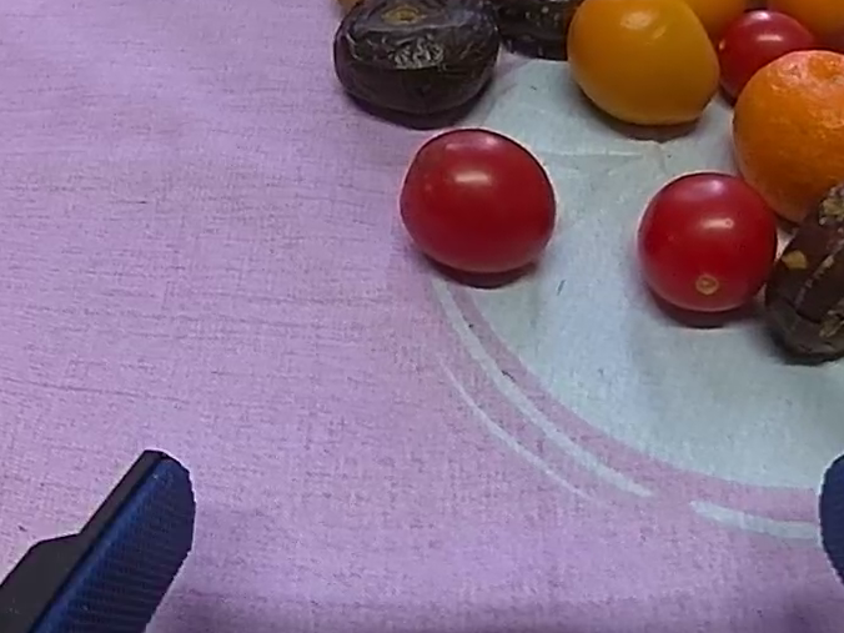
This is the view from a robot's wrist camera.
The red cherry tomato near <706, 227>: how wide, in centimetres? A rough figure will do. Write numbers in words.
Three centimetres.
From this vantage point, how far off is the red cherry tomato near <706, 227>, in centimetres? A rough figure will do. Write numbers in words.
Fifteen centimetres.
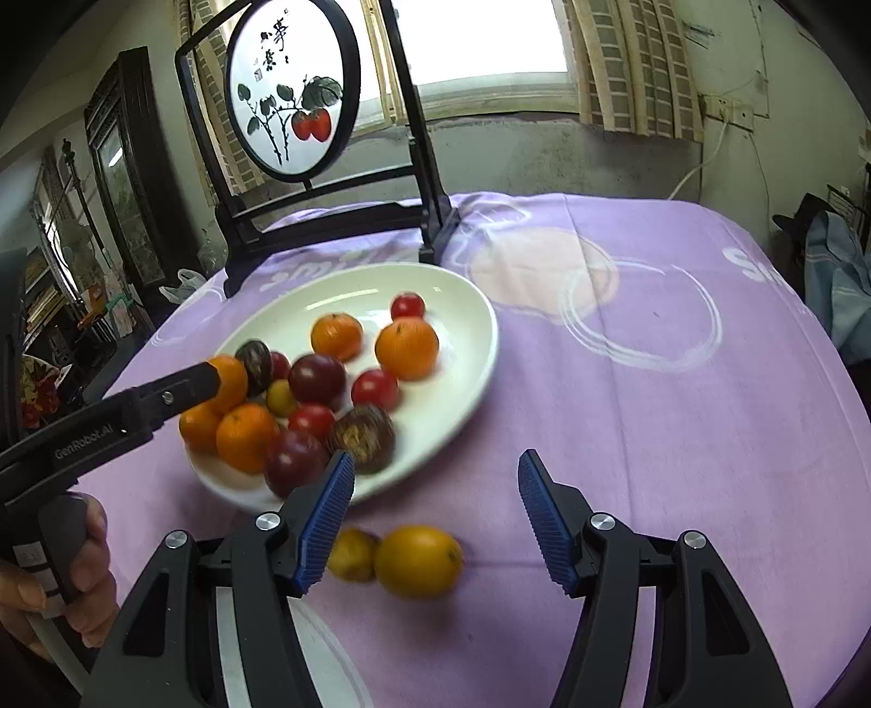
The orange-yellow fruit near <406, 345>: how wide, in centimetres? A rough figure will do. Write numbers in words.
Four centimetres.
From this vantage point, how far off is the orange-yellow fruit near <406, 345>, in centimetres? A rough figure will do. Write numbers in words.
Twenty-two centimetres.
